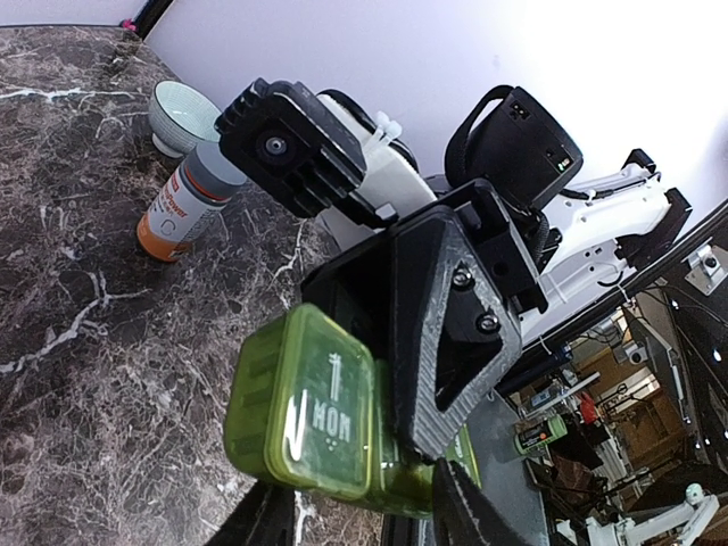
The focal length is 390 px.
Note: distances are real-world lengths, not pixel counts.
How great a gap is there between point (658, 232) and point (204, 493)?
0.473 meters

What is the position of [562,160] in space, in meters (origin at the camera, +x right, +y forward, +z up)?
(0.112, 0.185, 0.061)

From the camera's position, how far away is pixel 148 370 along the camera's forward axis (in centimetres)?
25.7

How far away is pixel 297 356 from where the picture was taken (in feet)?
0.263

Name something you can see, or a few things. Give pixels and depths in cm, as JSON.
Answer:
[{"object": "pale round footed bowl", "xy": [183, 112], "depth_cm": 42.8}, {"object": "orange-and-white bottle", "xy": [183, 205], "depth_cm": 28.7}, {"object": "pill box", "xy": [308, 411], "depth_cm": 7.6}]

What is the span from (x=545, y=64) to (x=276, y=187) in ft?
1.951

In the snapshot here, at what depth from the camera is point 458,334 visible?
14.0cm

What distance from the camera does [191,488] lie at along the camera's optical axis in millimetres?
226

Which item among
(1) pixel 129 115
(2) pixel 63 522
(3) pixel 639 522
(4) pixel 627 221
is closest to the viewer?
(2) pixel 63 522

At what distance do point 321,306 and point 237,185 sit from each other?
0.181 m

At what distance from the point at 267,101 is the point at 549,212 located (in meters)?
0.248

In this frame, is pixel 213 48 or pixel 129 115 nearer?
pixel 129 115

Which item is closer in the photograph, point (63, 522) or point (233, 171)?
point (63, 522)

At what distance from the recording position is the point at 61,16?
370 millimetres

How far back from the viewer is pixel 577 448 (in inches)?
113.40

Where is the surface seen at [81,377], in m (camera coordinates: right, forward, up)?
(-0.181, 0.210, -0.068)

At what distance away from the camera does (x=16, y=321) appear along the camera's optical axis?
0.618 ft

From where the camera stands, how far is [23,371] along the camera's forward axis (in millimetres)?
177
